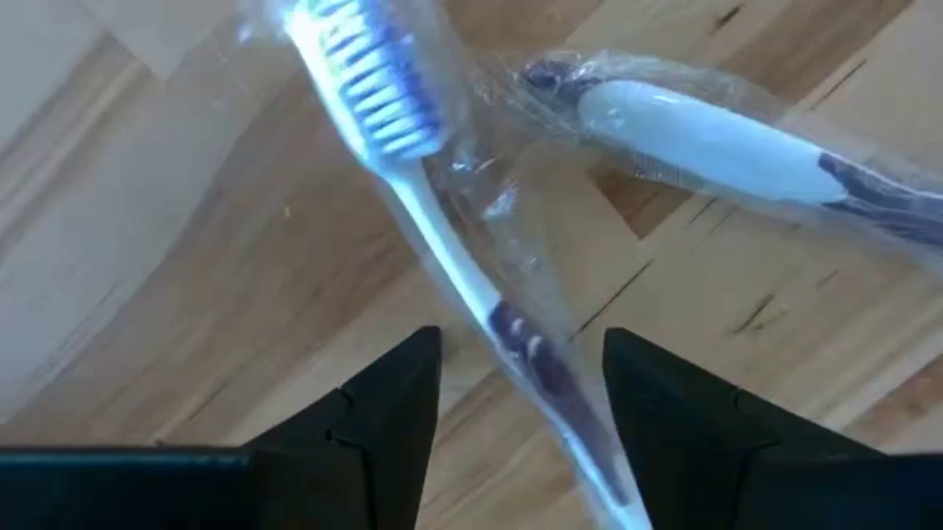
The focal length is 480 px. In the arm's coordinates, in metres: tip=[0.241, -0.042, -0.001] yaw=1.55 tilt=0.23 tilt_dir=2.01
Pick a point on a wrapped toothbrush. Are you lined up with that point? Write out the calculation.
Wrapped toothbrush: pixel (441, 252)
Where the gripper would land: (508, 336)
Gap right in the picture: about -0.015 m
Gap up in the picture: about 0.022 m
Picture right, in the arm's axes = (cos(yaw), sin(yaw)) = (cos(1.55), sin(1.55)) = (0.021, 1.000)
Picture up, in the arm's axes = (-sin(yaw), cos(yaw)) = (-1.000, 0.021)
Move = gap right * picture right + gap up * picture up = -0.015 * (0.021, 1.000) + 0.022 * (-1.000, 0.021) = (-0.022, -0.015) m
Goal = tip + move = (0.241, -0.042) + (-0.022, -0.015) = (0.219, -0.057) m
Distance to move = sqrt((-0.022)^2 + (-0.015)^2) = 0.027 m
Lined up (within 0.02 m)? 0.027 >= 0.02, so no
